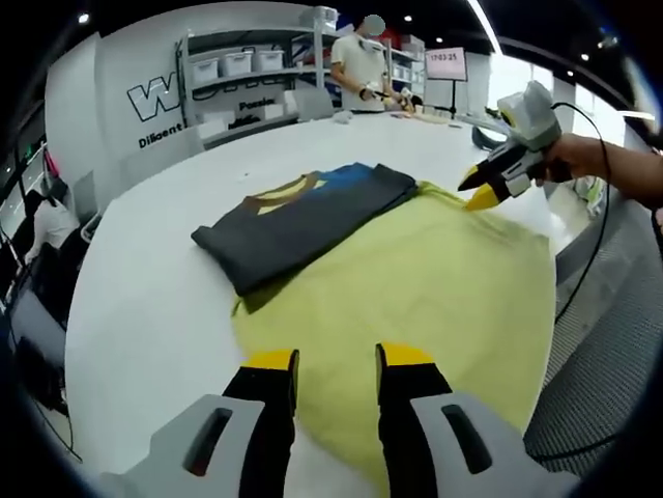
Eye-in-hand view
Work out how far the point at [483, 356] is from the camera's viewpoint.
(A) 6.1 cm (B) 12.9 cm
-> (B) 12.9 cm
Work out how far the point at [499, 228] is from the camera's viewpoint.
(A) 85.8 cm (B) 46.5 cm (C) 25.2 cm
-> (C) 25.2 cm
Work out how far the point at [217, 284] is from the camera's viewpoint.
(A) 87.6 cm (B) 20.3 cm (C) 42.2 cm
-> (B) 20.3 cm
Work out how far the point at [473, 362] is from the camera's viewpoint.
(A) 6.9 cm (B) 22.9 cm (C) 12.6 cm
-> (C) 12.6 cm
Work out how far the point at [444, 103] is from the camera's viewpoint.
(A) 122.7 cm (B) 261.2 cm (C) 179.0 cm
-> (C) 179.0 cm
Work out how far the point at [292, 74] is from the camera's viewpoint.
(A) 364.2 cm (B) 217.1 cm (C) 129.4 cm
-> (B) 217.1 cm
